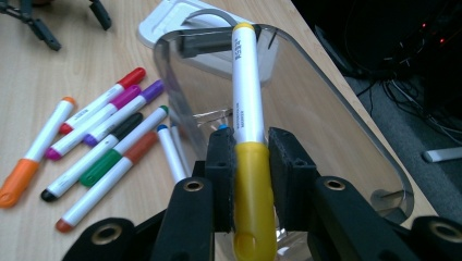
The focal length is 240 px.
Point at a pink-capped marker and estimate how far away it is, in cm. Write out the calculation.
Pixel: (71, 139)
Edge pixels: (48, 158), (138, 86)
Size in pixels = √((138 - 48)² + (158 - 86)²) = 115 px
Physical size ≈ 13.3 cm
Depth = focal length · physical size / size in pixels = 240 · 13.3 / 115 = 27.8 cm
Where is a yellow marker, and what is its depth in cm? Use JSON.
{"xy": [255, 246], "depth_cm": 8.1}
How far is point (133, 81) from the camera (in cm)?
32.9
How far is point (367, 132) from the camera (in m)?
0.231
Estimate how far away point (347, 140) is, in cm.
25.2
